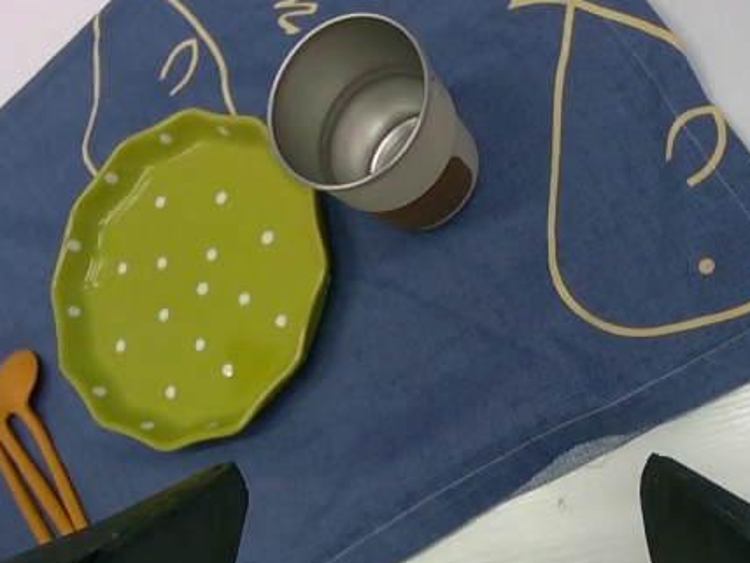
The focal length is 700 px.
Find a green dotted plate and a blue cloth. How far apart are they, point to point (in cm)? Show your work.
Green dotted plate: at (191, 274), depth ≈ 40.5 cm
Blue cloth: at (488, 344), depth ≈ 33.8 cm
Offset in the image plane ≈ 17.7 cm
Depth offset = 40.5 − 33.8 = 6.7 cm
Total distance = √(offset in the image plane² + depth offset²) = √(17.7² + 6.7²) = 18.9 cm
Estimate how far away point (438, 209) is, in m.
0.338
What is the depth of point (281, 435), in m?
0.375
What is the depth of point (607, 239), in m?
0.322
